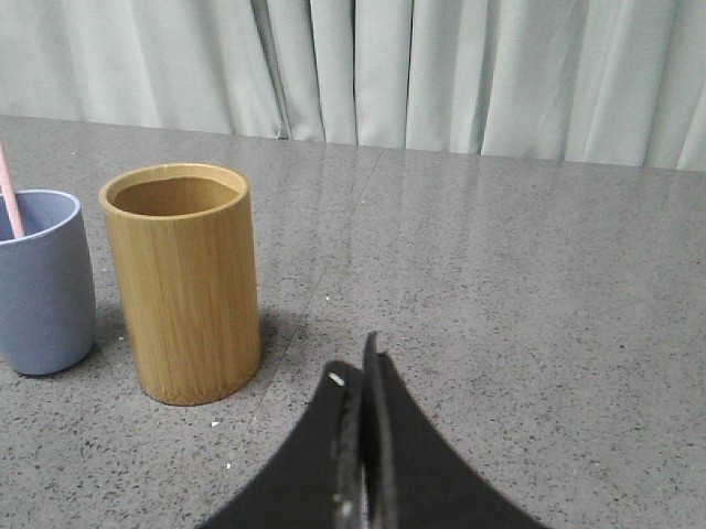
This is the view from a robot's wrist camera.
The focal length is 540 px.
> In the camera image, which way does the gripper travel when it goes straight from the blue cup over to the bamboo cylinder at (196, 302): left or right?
right
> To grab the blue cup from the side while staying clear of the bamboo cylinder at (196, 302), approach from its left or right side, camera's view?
left
